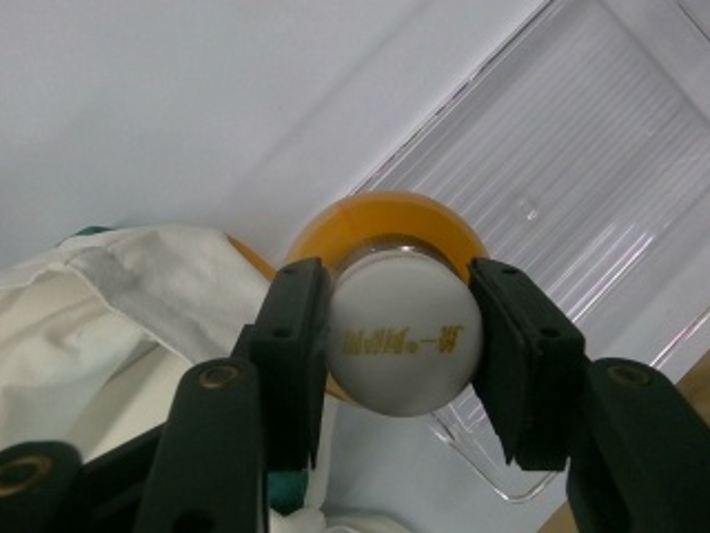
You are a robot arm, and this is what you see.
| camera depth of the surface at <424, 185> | 287 millimetres |
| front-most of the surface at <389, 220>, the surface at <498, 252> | The surface at <389, 220> |
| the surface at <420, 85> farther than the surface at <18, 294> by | 53 millimetres |
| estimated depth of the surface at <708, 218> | 306 millimetres |
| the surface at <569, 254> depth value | 298 millimetres |
